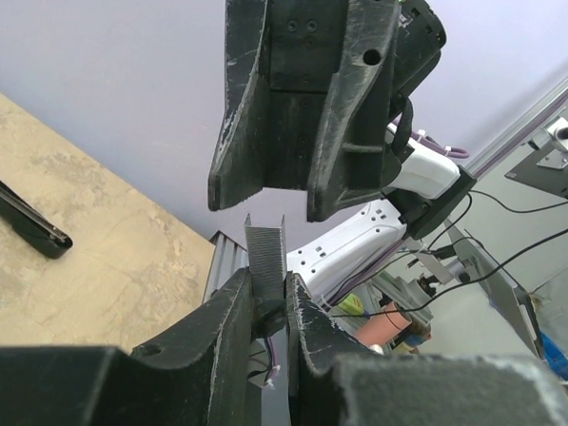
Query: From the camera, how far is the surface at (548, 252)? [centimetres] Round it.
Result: 247 centimetres
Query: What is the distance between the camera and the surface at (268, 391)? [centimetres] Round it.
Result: 56 centimetres
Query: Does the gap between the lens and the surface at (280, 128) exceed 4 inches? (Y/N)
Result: Y
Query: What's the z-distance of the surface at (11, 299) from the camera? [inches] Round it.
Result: 15 inches
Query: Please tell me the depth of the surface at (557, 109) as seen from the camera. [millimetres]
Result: 678 millimetres
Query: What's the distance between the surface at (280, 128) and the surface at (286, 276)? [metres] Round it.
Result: 0.09 metres
